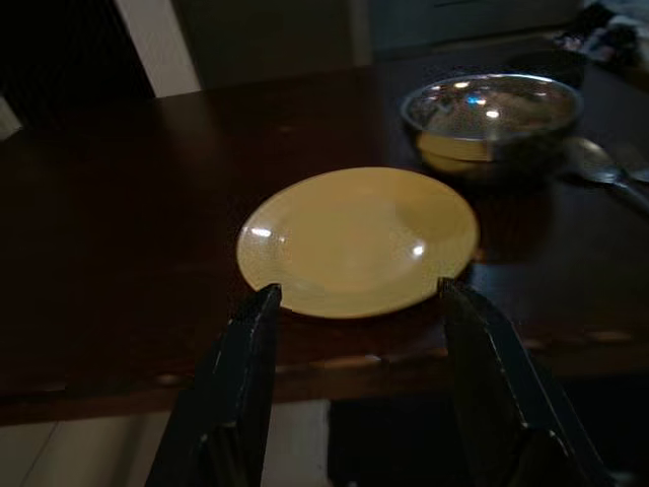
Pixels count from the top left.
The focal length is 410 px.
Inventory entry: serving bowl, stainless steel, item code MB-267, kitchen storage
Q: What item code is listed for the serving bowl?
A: MB-267
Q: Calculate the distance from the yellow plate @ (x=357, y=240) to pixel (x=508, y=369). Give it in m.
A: Approx. 0.305 m.
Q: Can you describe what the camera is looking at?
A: The view shows a dark, glossy wooden table in a dim room, with a yellow plate near the middle and a shiny metal bowl behind it to the right. Some silverware lies at the right edge. Two dark gripper fingers reach in from the bottom of the picture.
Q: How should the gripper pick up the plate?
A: Grip it gently by the rim and keep it level as it lifts.
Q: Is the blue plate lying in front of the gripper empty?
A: It's empty, but it's yellow, not blue.
